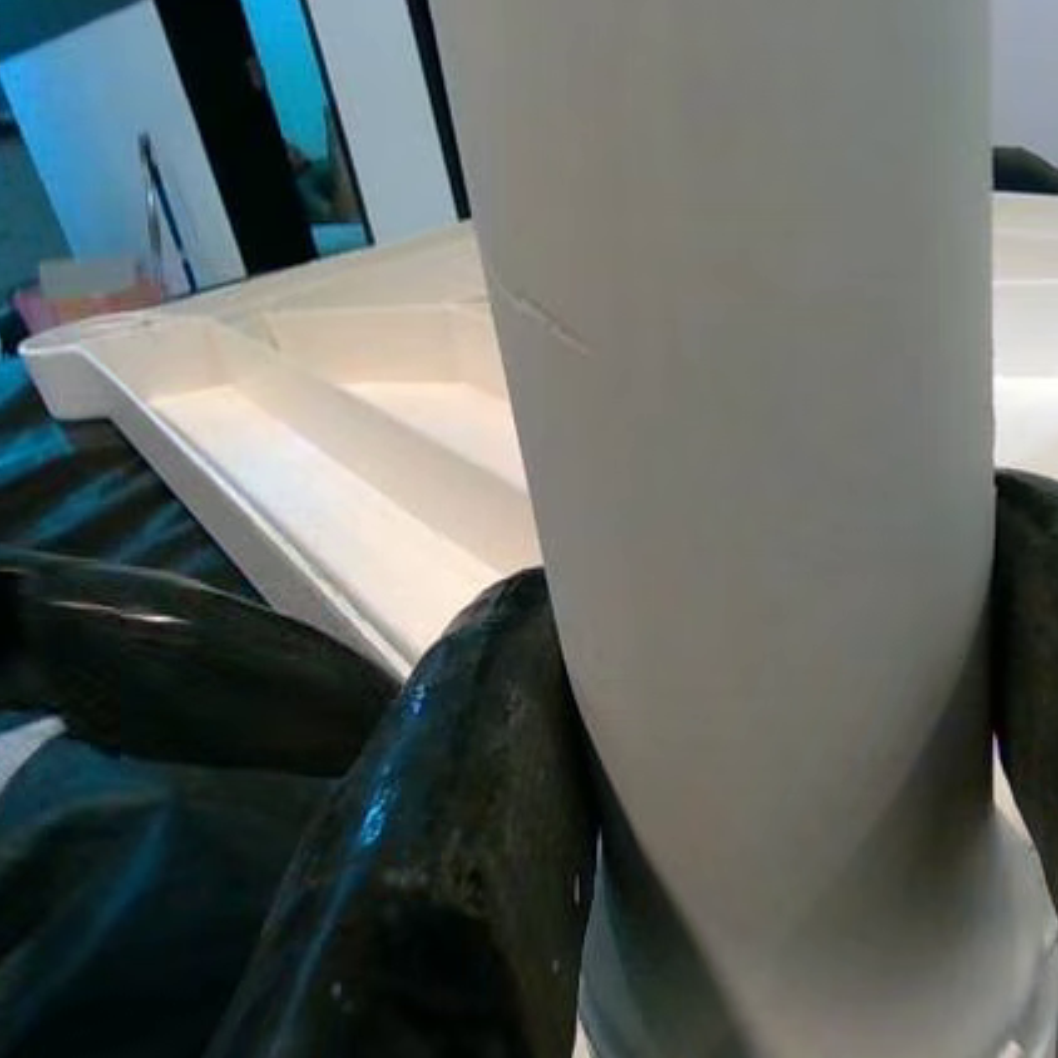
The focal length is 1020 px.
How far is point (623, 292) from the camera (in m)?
0.06
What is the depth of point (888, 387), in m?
0.07
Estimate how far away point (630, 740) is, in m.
0.07
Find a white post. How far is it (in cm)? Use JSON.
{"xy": [718, 58], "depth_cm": 5.9}
